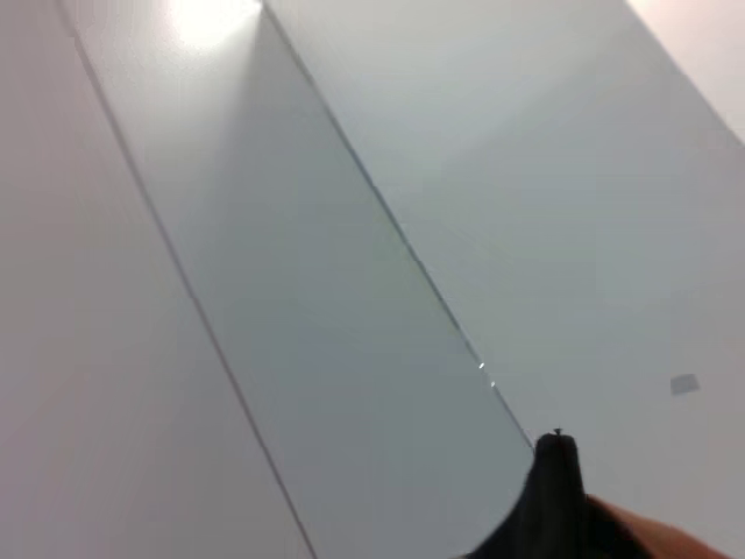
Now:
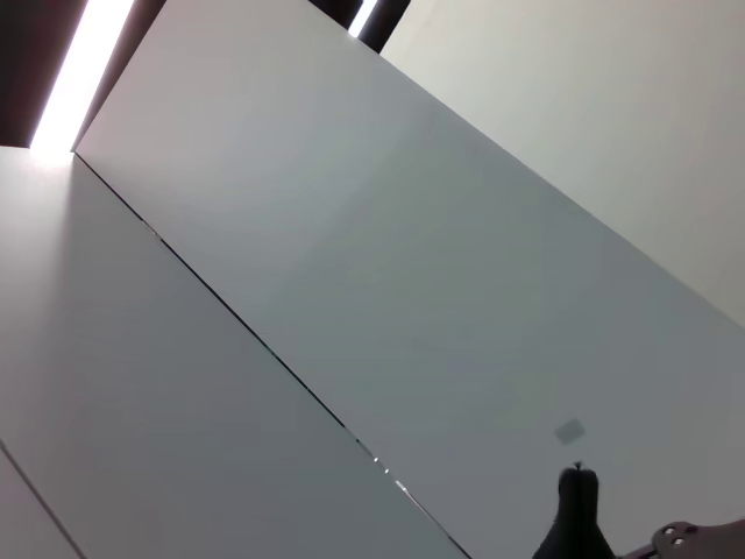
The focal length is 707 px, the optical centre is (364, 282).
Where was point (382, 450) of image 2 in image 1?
[488, 356]
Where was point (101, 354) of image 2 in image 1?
[263, 204]
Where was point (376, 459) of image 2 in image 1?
[482, 364]
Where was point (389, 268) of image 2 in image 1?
[542, 188]
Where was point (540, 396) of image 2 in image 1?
[663, 345]
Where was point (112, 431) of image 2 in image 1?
[264, 273]
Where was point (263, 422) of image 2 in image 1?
[389, 302]
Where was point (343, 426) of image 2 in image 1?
[457, 326]
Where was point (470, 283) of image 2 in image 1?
[622, 220]
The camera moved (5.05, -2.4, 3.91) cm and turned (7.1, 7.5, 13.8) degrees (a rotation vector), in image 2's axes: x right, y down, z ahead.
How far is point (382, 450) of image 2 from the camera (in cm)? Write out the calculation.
In image 1: (488, 356)
Lens distortion: small
Without the rotation = (488, 356) rotated by (-7.1, -7.5, -13.8) degrees = (421, 423)
Shift in x = 421 - 382 = 39 px
Pixels from centre = 421 - 364 = 57 px
Depth = (focal length * move right - pixels from centre * move ahead) / shift = (707 * 5.05 - 57 * 3.91) / 39 = (3570.35 - 222.87) / 39 = 3347.48 / 39 = 85.8 cm
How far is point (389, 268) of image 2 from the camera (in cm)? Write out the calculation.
In image 1: (542, 188)
Lens distortion: small
Without the rotation = (542, 188) rotated by (-7.1, -7.5, -13.8) degrees = (429, 249)
Shift in x = 429 - 389 = 40 px
Pixels from centre = 429 - 364 = 65 px
Depth = (focal length * move right - pixels from centre * move ahead) / shift = (707 * 5.05 - 65 * 3.91) / 40 = (3570.35 - 254.15) / 40 = 3316.2 / 40 = 82.9 cm
